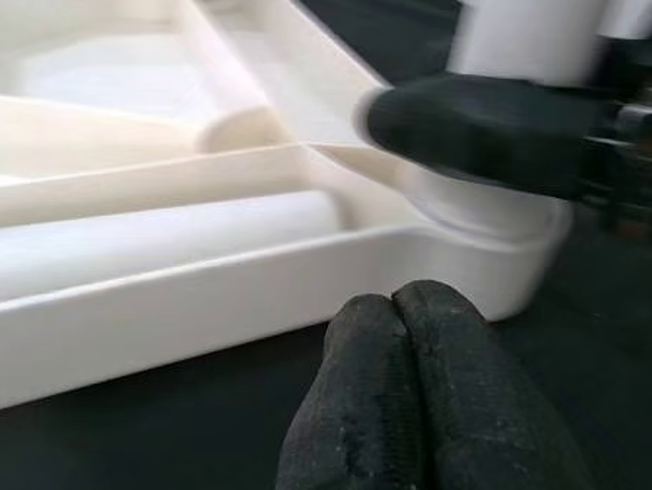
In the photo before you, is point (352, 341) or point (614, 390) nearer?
point (352, 341)

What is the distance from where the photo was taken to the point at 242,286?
0.171 m

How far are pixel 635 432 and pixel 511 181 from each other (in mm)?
103

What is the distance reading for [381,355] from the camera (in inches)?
2.89

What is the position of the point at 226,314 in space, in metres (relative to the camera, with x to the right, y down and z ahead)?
(-0.028, 0.020, 0.175)

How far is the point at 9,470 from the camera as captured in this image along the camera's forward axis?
0.163 m

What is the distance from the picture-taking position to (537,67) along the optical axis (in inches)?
5.61

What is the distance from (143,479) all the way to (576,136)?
141 millimetres

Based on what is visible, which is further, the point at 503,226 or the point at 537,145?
the point at 503,226

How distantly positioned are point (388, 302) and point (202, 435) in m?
0.105

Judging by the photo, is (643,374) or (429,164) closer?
(429,164)

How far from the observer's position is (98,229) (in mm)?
183

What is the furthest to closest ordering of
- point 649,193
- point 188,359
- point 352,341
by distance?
point 188,359 → point 649,193 → point 352,341

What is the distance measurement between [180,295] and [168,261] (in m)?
0.024

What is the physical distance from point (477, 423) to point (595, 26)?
0.114m

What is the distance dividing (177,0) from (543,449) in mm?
347

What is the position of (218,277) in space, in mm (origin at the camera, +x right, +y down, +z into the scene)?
(-29, 9, 165)

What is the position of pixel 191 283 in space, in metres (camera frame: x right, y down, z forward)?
(-0.036, 0.011, 0.162)

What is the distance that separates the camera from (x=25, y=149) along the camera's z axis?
232 millimetres

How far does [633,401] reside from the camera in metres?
0.196

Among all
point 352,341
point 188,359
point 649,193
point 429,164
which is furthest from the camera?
point 188,359

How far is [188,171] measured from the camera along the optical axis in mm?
204

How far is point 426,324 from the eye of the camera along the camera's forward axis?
7.9cm
